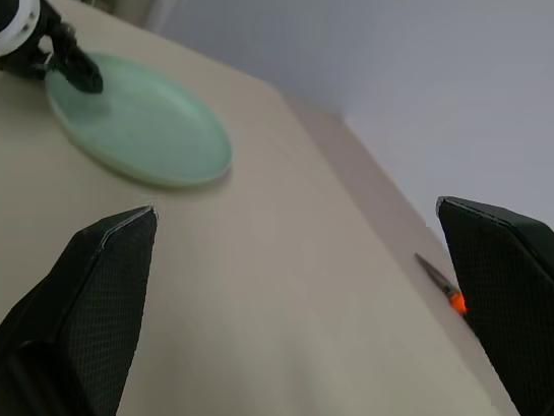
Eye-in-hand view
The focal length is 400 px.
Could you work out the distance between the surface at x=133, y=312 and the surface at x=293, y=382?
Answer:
Close to 0.227 metres.
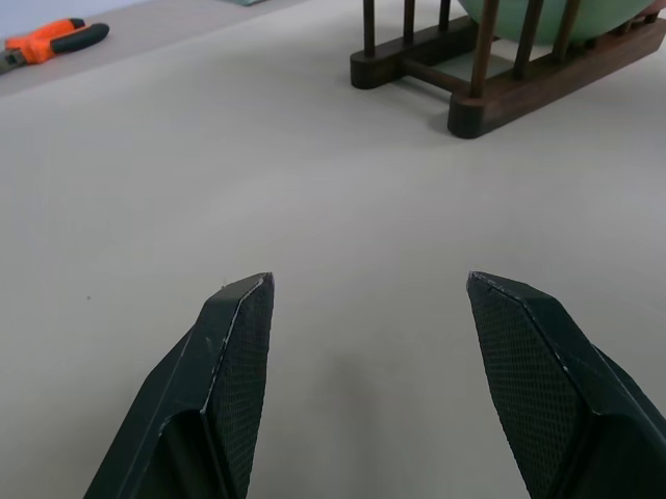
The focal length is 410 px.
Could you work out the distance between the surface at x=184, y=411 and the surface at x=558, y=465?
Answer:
Close to 0.058 metres.
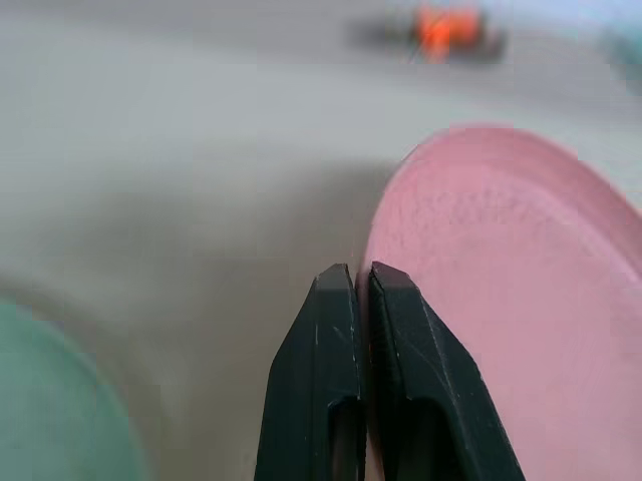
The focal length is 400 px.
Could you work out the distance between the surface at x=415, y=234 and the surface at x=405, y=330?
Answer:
Close to 0.075 metres.
